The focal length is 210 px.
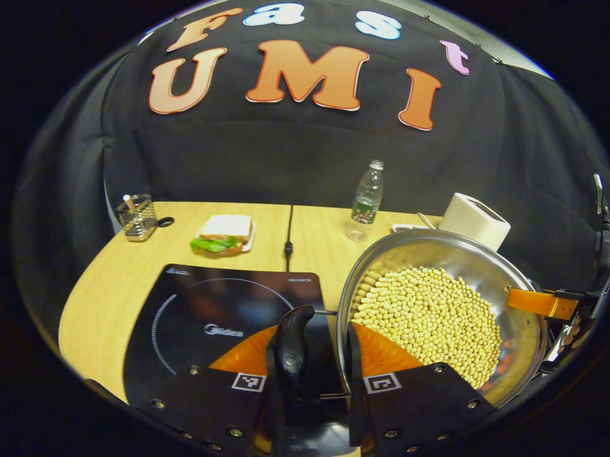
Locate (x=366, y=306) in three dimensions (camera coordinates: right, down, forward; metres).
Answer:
(0.060, 0.089, 0.182)

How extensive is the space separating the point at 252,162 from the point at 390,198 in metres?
0.563

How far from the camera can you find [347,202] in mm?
784

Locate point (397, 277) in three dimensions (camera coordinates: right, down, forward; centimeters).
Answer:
(11.2, 6.8, 22.2)

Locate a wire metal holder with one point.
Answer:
(136,219)

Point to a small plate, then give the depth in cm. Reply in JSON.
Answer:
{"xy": [248, 244], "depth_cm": 45.7}

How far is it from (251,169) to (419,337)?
708 mm

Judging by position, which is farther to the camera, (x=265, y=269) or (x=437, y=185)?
(x=437, y=185)

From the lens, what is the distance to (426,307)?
18.7 cm

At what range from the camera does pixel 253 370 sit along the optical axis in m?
0.071

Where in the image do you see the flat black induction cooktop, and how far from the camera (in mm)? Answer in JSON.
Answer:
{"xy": [213, 317], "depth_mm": 235}

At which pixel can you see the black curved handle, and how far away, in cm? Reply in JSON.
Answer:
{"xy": [293, 343], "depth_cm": 9.7}

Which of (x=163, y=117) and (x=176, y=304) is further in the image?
(x=163, y=117)

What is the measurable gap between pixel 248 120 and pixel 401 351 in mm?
721

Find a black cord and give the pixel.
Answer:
(288, 243)

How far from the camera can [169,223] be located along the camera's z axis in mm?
505

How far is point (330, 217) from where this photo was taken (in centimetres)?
64.7

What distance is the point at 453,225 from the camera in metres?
0.522

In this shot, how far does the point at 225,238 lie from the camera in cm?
41.9

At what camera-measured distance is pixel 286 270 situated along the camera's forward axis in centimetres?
40.9

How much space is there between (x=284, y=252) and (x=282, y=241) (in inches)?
1.85

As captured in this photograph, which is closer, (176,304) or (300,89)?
(176,304)
